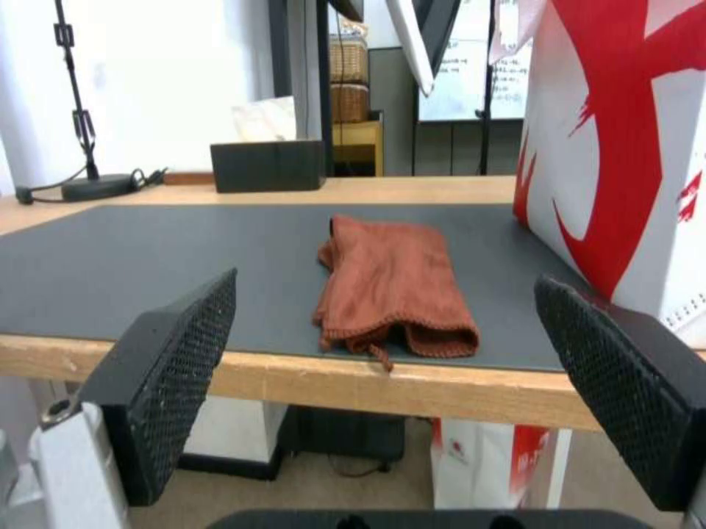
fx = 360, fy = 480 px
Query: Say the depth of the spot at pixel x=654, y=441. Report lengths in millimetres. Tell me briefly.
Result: Somewhere near 75 millimetres.
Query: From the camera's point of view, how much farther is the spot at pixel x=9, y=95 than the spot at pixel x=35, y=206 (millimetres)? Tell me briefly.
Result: Approximately 261 millimetres.
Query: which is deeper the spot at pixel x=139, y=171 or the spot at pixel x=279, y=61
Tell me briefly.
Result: The spot at pixel x=279, y=61, by depth.
